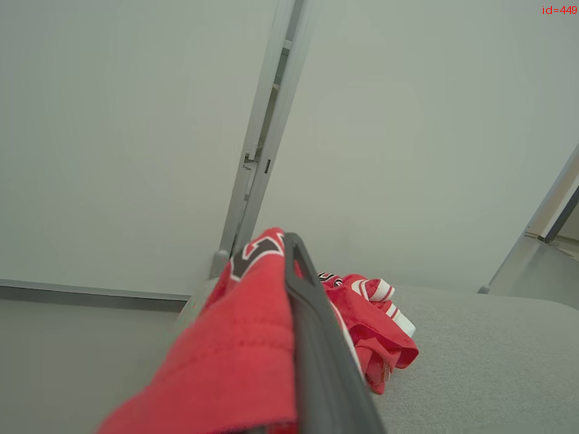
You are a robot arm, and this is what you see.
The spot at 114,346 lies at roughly six hundred seventy-two millimetres from the camera.
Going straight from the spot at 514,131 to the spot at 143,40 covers nine hundred ninety-four millimetres.
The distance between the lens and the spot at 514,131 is eight hundred seventy-eight millimetres.
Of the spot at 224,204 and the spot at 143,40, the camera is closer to the spot at 143,40.
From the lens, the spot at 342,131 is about seven hundred thirty-six millimetres away.
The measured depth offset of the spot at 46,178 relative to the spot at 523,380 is one hundred forty millimetres.
